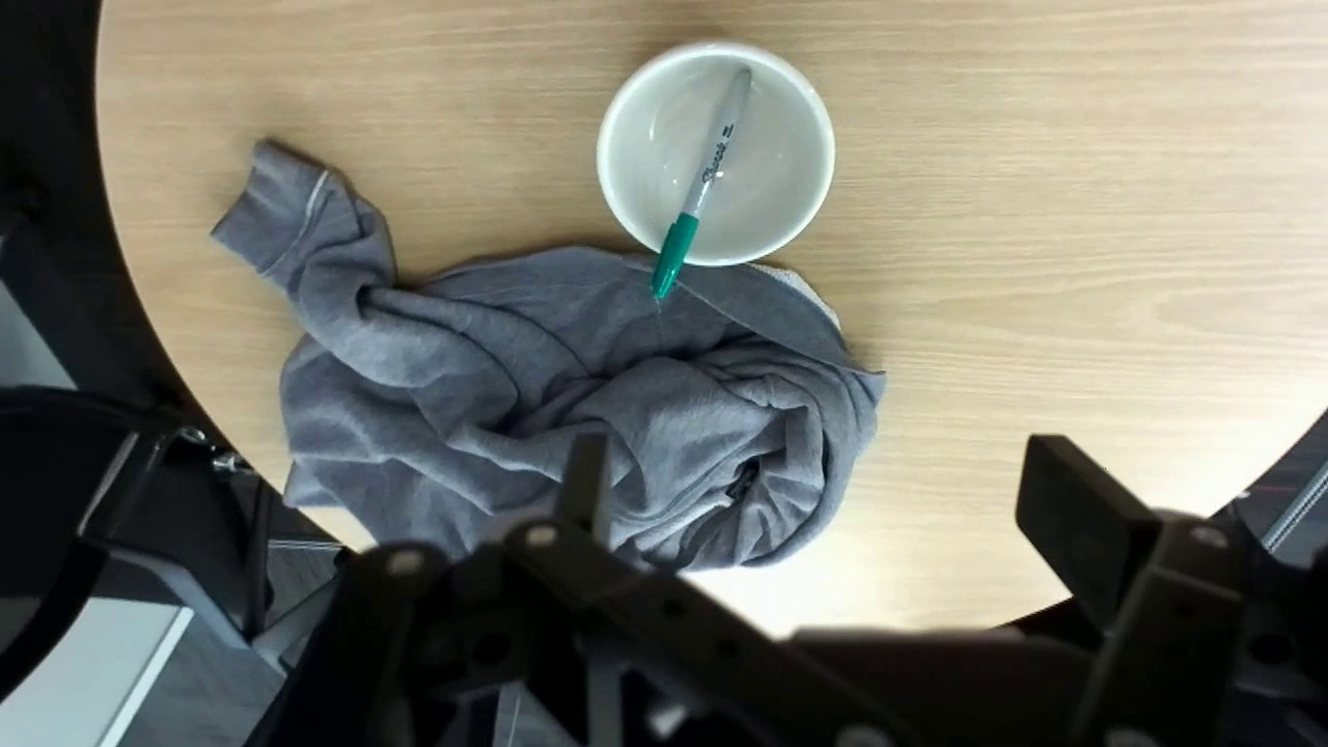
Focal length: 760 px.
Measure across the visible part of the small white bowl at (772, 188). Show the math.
True span ≈ 13.2 cm
Edge pixels: (597, 153), (834, 153)
Span in the image = 834 - 597 = 237 px
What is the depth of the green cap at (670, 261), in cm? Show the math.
True span ≈ 5.1 cm
Edge pixels: (656, 297), (688, 215)
Span in the image = sqrt((688 - 656)^2 + (297 - 215)^2) = 88 px
Distance from the camera = focal length * true span / span in the image = 760 * 5.1 / 88 = 44.0 cm
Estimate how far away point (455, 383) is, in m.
0.562
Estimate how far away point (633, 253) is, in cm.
50.4
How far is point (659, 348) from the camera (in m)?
0.560
